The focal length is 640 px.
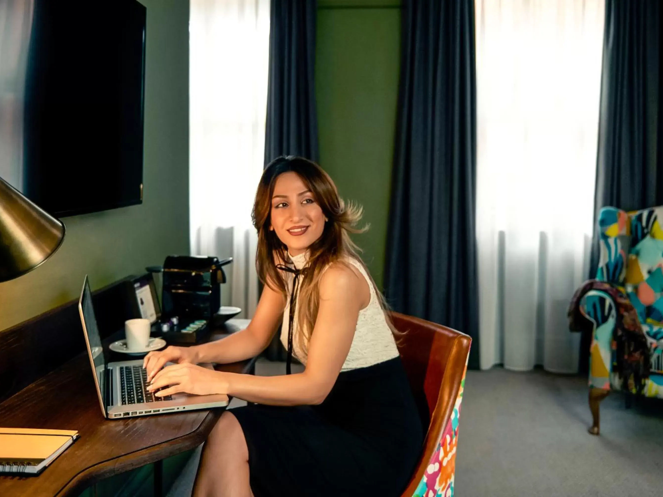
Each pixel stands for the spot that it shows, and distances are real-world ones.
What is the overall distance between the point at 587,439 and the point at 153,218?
2.14 meters

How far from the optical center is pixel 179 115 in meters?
2.91

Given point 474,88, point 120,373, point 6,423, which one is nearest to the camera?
point 6,423

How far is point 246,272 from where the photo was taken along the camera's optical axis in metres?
3.98

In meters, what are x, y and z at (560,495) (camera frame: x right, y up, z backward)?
(0.85, -0.92, -2.34)

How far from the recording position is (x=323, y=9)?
386cm

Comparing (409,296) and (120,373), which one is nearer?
(120,373)

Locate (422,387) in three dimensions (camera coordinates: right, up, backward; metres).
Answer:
(0.24, -0.36, -1.66)

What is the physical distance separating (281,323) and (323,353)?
67 cm

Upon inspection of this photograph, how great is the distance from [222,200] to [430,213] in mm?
1269

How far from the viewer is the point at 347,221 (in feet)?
5.56

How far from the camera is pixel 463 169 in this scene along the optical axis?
12.3ft

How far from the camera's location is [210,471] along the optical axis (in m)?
1.36

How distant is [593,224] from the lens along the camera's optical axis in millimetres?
3755

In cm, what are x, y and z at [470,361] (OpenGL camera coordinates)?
(86, -70, -390)

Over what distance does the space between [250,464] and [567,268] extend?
2909mm

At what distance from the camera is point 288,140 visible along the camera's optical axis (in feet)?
12.5

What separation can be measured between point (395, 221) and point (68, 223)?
226cm

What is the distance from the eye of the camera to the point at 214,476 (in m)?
1.35

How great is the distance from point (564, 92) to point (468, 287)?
4.17 ft

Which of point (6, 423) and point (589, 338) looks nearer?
point (6, 423)

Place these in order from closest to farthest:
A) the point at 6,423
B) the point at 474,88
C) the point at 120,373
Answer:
the point at 6,423 → the point at 120,373 → the point at 474,88
